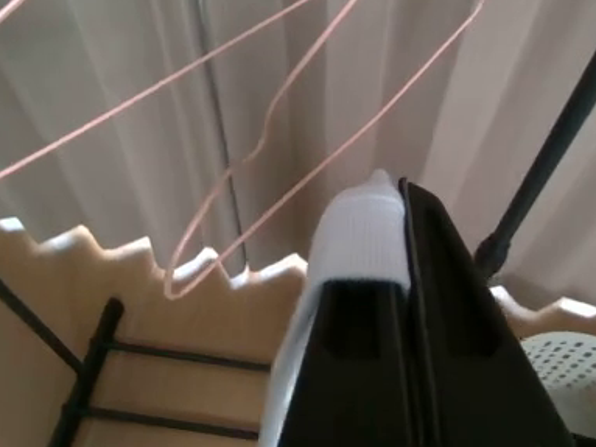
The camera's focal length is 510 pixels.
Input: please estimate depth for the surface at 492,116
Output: 89.3 cm
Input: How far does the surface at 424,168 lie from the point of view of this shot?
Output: 98.4 cm
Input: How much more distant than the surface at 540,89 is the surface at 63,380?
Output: 49.1 cm
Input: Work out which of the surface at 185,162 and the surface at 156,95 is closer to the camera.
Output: the surface at 156,95
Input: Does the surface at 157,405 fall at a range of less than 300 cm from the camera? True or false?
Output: true
